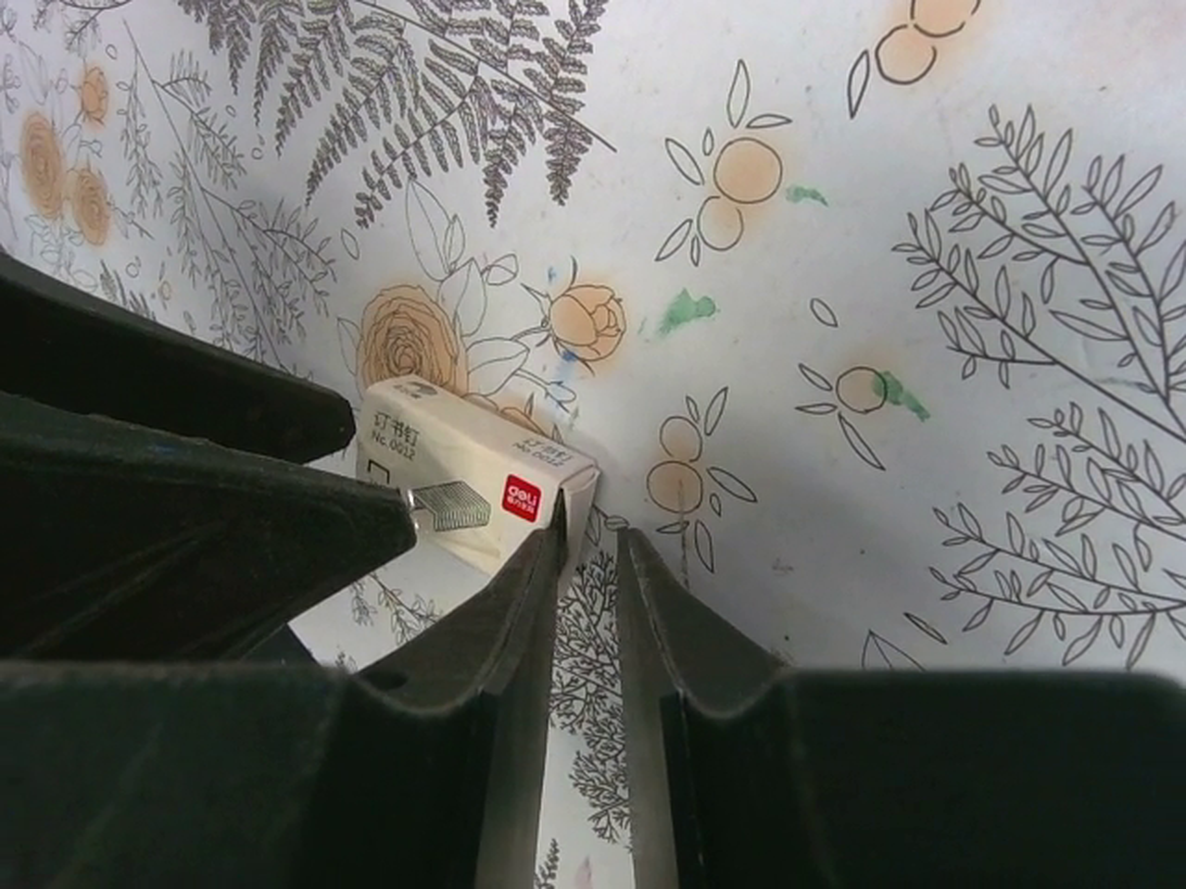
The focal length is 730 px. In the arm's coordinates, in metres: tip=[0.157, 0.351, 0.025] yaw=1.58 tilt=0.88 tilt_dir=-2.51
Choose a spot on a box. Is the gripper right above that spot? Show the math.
Box: at (484, 480)
Going straight down, the gripper lands at: (617, 532)
Gap right in the image: about -0.020 m
Gap up in the image: about 0.012 m
Image right, in the arm's axes = (cos(yaw), sin(yaw)) = (cos(1.58), sin(1.58)) = (-0.009, 1.000)
Image up, in the arm's axes = (-sin(yaw), cos(yaw)) = (-1.000, -0.009)
Move = gap right * image right + gap up * image up = -0.020 * (-0.009, 1.000) + 0.012 * (-1.000, -0.009) = (-0.012, -0.020) m
Target = tip + move = (0.157, 0.351) + (-0.012, -0.020) = (0.145, 0.331) m
Distance to move = sqrt((-0.012)^2 + (-0.020)^2) = 0.023 m
Lined up (within 0.02 m)? 0.023 >= 0.02, so no
